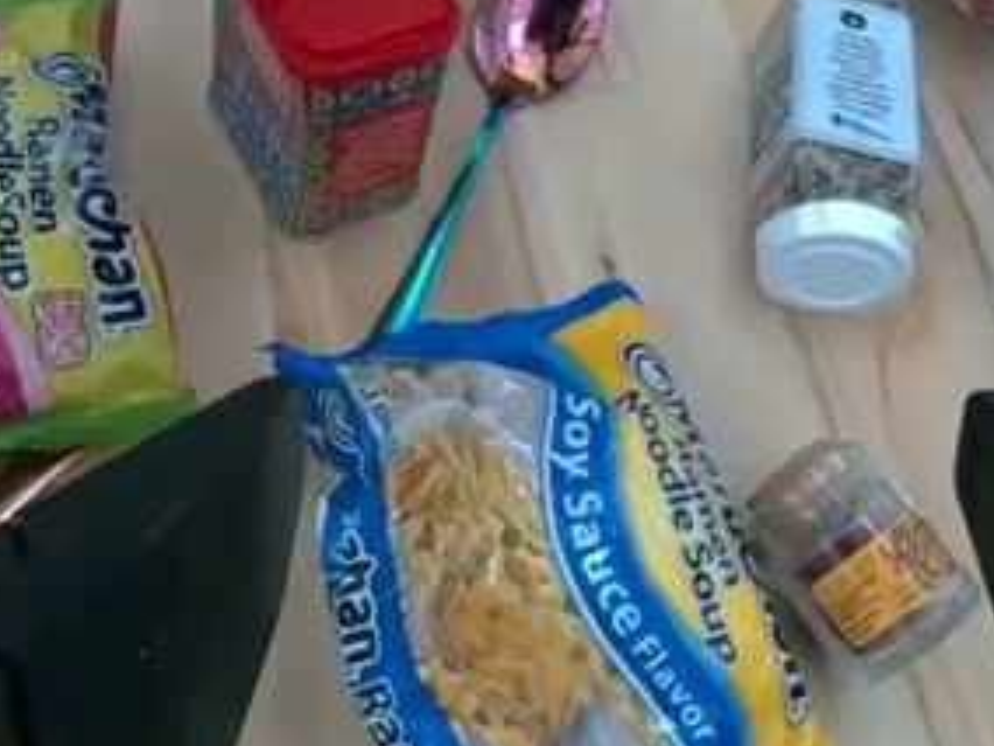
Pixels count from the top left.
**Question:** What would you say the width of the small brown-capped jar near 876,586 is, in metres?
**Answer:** ~0.038 m

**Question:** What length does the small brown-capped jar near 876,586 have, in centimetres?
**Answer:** ~5.4 cm

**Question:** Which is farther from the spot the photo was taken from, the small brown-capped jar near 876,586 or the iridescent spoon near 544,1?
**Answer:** the iridescent spoon

